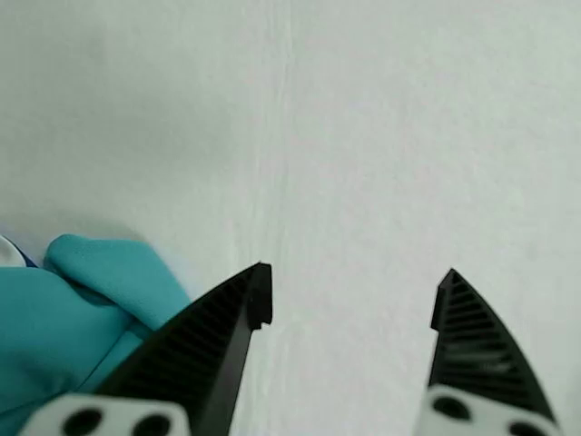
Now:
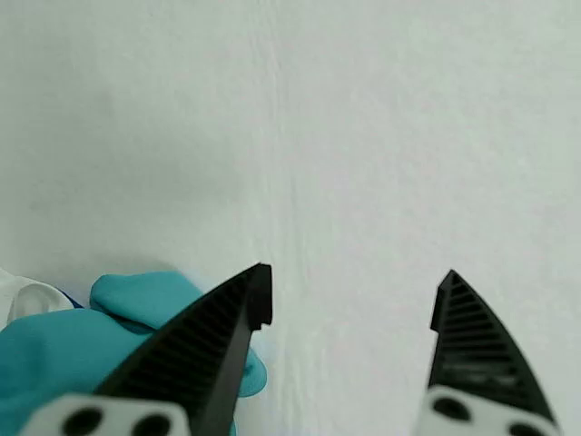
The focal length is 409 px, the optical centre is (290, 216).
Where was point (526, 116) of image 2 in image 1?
[528, 148]
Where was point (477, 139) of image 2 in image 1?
[477, 161]
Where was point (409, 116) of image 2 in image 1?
[416, 126]
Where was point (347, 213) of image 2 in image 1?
[336, 213]
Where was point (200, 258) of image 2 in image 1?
[173, 233]
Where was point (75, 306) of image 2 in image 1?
[28, 264]
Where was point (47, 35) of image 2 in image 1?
out of view
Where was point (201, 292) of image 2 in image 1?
[169, 268]
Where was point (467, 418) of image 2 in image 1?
on the gripper
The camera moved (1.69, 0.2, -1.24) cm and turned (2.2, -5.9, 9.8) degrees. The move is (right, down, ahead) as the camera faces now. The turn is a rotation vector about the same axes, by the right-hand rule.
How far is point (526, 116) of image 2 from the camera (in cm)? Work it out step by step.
In image 1: (528, 148)
Lens distortion: small
With the camera's turn undone = (528, 148) rotated by (-2.2, 5.9, -9.8) degrees = (571, 114)
Parallax in x = 571 - 526 = 45 px
Pixels from centre = 571 - 290 = 281 px
Depth = (focal length · move right - pixels from centre · move ahead) / parallax = (409 · 1.69 - 281 · (-1.24)) / 45 = (691.21 - (-348.44)) / 45 = 1039.65 / 45 = 23.1 cm
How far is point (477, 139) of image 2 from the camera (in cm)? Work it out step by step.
In image 1: (477, 161)
Lens distortion: small
With the camera's turn undone = (477, 161) rotated by (-2.2, 5.9, -9.8) degrees = (517, 138)
Parallax in x = 517 - 477 = 40 px
Pixels from centre = 517 - 290 = 227 px
Depth = (focal length · move right - pixels from centre · move ahead) / parallax = (409 · 1.69 - 227 · (-1.24)) / 40 = (691.21 - (-281.48)) / 40 = 972.69 / 40 = 24.3 cm
